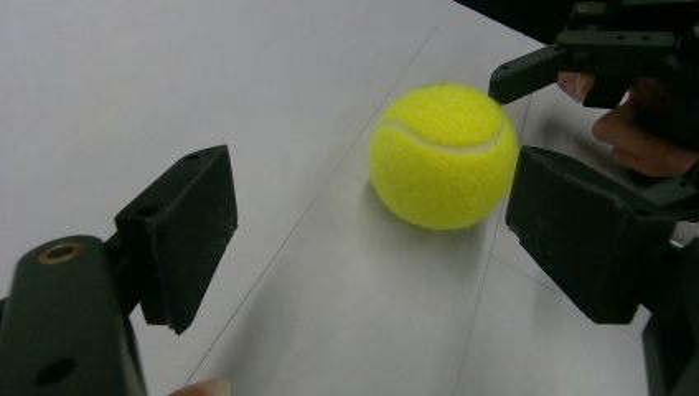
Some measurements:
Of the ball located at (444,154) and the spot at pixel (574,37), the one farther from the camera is the spot at pixel (574,37).
